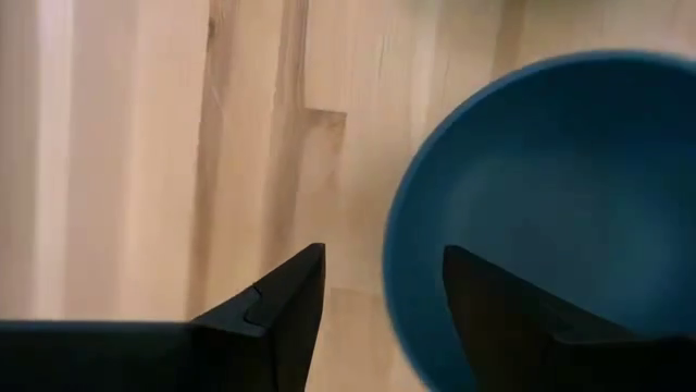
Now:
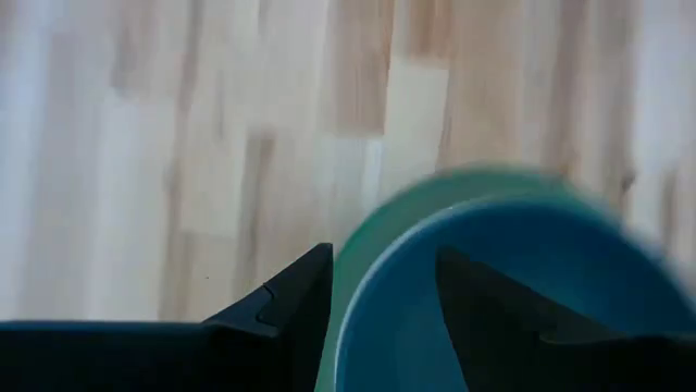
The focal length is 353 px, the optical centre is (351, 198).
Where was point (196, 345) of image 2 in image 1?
on the gripper
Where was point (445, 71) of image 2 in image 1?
out of view
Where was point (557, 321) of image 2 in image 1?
on the gripper
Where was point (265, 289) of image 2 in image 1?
on the gripper
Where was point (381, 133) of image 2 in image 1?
out of view
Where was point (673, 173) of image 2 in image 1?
out of view
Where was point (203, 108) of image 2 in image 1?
out of view
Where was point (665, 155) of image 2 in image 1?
out of view
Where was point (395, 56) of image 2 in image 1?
out of view
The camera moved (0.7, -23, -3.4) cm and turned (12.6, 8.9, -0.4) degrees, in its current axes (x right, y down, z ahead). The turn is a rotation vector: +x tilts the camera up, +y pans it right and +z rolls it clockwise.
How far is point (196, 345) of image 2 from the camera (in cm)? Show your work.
Match in image 1: it moves with the camera, so can't triangulate
Depth by eye ≈ 3.4 cm
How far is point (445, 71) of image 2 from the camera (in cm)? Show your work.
Match in image 1: out of view, so can't triangulate
Depth by eye ≈ 30.1 cm
